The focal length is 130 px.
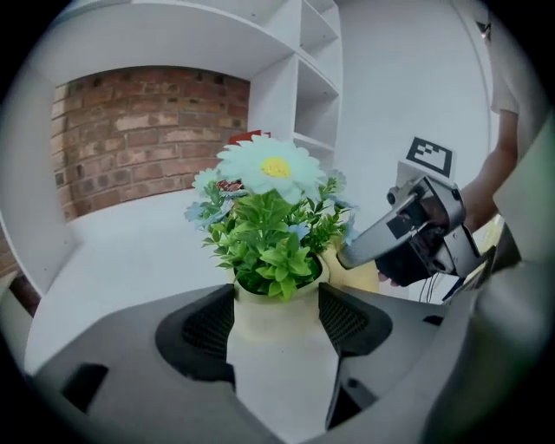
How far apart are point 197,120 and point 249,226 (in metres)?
0.56

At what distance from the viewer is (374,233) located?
110 millimetres

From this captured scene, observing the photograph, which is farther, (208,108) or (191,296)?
(208,108)

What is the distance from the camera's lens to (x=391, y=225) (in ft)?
0.33

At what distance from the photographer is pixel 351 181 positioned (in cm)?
48.8

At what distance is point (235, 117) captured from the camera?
1.507ft

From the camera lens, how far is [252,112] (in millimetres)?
395

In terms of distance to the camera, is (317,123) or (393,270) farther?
(317,123)

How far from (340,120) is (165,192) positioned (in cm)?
75.0

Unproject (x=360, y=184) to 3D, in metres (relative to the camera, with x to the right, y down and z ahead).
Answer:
(0.331, -0.145, 0.466)

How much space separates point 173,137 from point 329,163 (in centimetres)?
62.4

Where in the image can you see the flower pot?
[276, 326]

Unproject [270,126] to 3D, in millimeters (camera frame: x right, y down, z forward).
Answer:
(-22, -291, 353)

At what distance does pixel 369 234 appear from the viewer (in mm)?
113

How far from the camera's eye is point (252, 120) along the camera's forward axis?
0.41 metres

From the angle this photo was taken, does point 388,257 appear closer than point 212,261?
Yes

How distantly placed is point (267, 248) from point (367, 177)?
53.9cm

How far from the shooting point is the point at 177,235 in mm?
287
